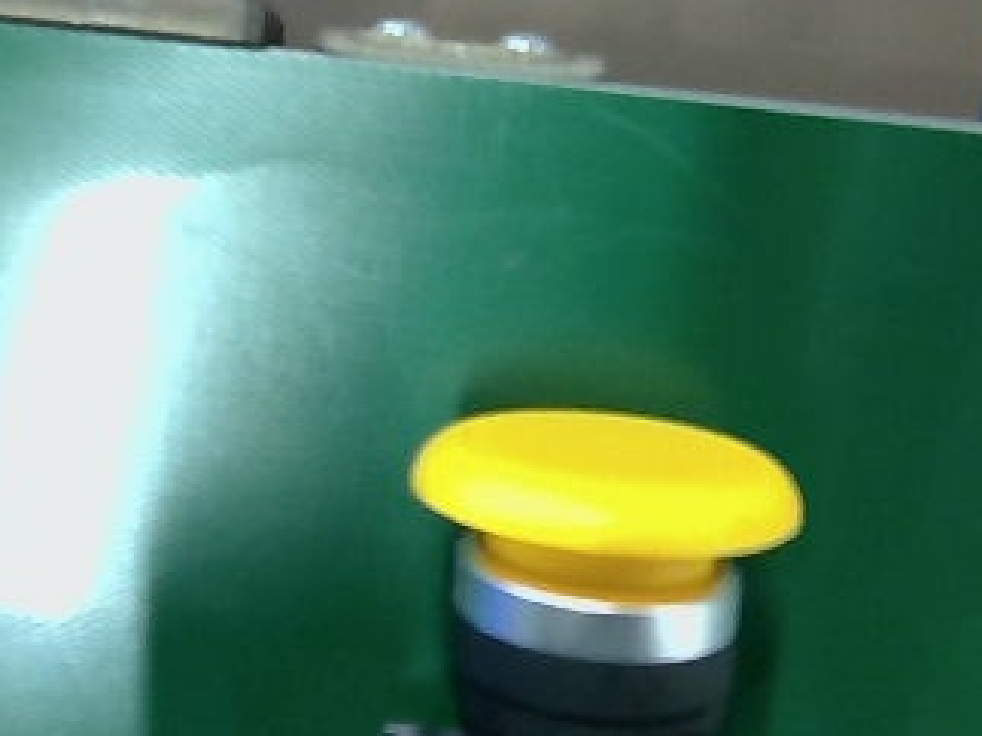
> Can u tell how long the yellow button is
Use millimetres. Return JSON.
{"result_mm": 43}
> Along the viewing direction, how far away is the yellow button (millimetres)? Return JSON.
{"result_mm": 148}
